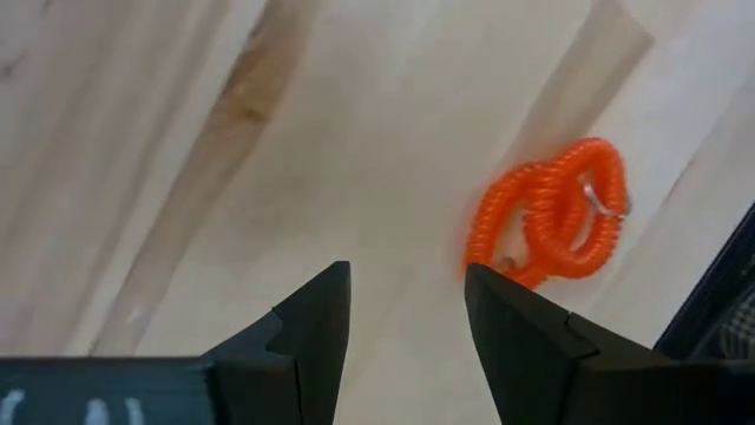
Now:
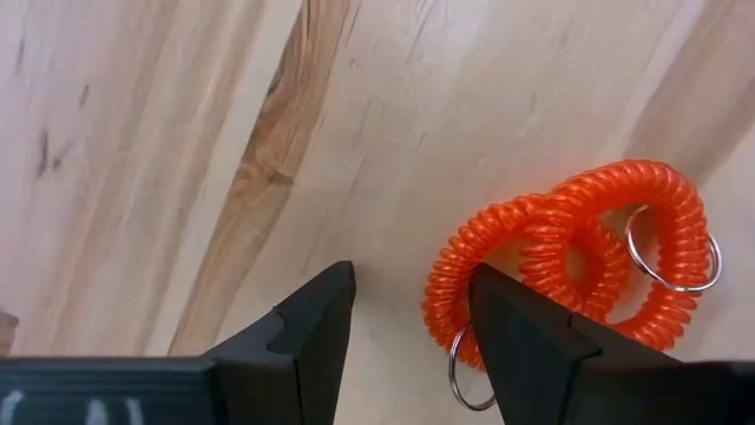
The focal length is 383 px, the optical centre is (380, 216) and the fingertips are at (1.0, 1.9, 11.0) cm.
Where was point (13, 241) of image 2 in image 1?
out of view
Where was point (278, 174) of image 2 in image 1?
[255, 111]
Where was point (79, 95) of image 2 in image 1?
[39, 9]
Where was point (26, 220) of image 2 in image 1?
out of view
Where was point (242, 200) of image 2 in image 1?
[218, 131]
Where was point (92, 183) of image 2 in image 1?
[51, 98]
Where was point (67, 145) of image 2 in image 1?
[22, 57]
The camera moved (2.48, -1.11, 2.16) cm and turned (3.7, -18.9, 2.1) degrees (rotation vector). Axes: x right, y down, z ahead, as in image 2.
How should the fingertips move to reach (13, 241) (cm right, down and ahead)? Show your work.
Match in image 1: out of view, so can't triangulate
Depth by eye: about 10.0 cm
Right of the camera = (x - centre x) * depth / focal length = (13 - 380) * 10.0 / 383 = -9.6 cm
Down from the camera = (y - centre y) * depth / focal length = (241 - 216) * 10.0 / 383 = 0.7 cm
Offset = (right, down, depth) - fingertips = (-9.6, 0.7, 10.0) - (1.0, 1.9, 11.0) = (-10.6, -1.2, -1.0) cm
Between the fingers? no
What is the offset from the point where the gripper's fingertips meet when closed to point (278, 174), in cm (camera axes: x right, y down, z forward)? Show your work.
Match in image 1: (255, 111)
Lens distortion: small
With the camera's turn undone = (255, 111) rotated by (-3.7, 18.9, -2.1) degrees = (383, 144)
Parallax in x = 383 - 278 = 105 px
Pixels from centre = 383 - 380 = 3 px
Depth = (focal length * move right - pixels from centre * move ahead) / parallax = (383 * 2.48 - 3 * 2.16) / 105 = (949.84 - 6.48) / 105 = 943.36 / 105 = 9.0 cm
Right of the camera = (x - centre x) * depth / focal length = (278 - 380) * 9.0 / 383 = -2.4 cm
Down from the camera = (y - centre y) * depth / focal length = (174 - 216) * 9.0 / 383 = -1.0 cm
Offset = (right, down, depth) - fingertips = (-2.4, -1.0, 9.0) - (1.0, 1.9, 11.0) = (-3.4, -2.9, -2.0) cm
Between the fingers? no
